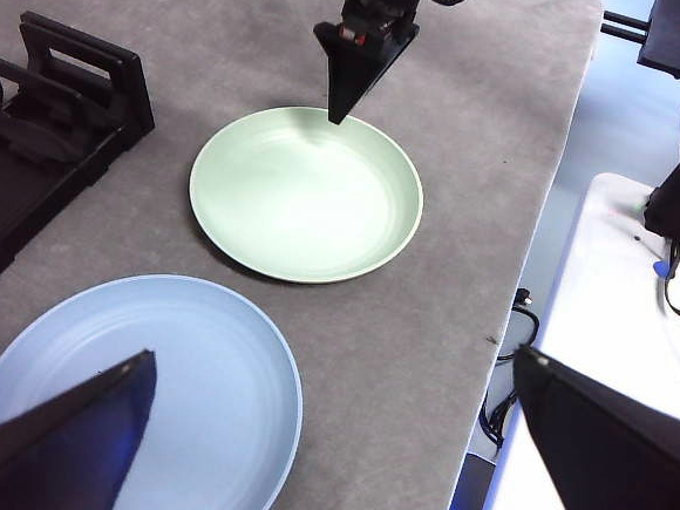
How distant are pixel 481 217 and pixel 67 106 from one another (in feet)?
1.203

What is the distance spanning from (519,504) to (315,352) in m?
0.171

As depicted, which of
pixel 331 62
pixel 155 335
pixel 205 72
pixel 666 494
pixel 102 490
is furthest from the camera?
pixel 205 72

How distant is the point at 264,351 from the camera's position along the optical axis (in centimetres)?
37.7

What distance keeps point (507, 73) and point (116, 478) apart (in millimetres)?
633

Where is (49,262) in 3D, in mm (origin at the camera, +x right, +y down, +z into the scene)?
(-227, 6, 416)

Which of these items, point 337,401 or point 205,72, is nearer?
point 337,401

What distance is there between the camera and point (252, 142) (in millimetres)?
506

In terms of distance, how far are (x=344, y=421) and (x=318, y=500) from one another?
0.053 m

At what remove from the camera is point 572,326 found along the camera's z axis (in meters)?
0.440

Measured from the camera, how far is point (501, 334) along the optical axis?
42.5cm

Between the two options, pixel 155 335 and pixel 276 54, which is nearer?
pixel 155 335

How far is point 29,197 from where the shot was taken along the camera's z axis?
44.4 centimetres

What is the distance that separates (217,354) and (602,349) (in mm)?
302

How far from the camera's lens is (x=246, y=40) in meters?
0.612

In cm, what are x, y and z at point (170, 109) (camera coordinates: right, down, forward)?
(-16.9, -14.6, 53.4)

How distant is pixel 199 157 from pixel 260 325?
0.177 meters

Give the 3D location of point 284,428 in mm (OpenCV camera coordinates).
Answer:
(-36, 113, 346)

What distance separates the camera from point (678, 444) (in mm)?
84

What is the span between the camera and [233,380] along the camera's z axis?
37.0cm

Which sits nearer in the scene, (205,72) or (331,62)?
(331,62)

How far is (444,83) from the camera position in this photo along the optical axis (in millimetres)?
609

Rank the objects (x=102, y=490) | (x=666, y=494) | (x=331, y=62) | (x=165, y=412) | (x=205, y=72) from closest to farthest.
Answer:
(x=666, y=494), (x=102, y=490), (x=165, y=412), (x=331, y=62), (x=205, y=72)
